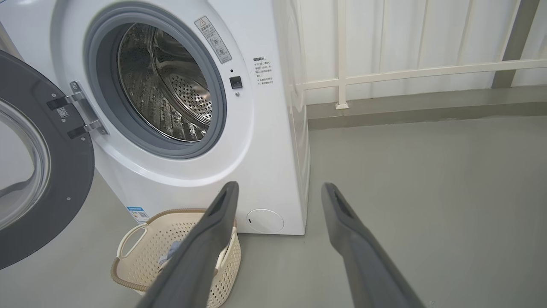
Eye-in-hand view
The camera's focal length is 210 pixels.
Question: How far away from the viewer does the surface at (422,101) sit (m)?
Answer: Approx. 1.046m

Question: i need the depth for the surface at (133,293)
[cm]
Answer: Approx. 54.3cm

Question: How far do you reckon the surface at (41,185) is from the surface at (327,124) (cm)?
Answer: Approx. 105.9cm

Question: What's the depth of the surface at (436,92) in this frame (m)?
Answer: Approx. 1.101m

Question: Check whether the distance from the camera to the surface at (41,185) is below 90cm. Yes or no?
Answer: Yes

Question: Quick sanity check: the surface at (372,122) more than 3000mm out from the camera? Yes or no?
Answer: No

